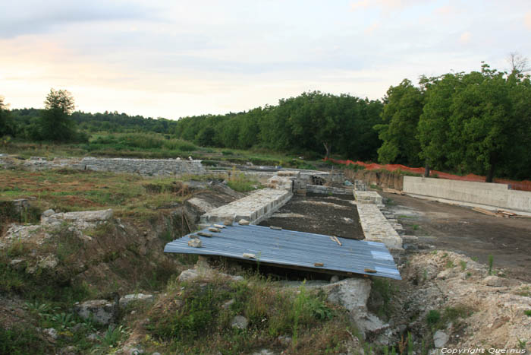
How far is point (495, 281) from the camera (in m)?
5.633
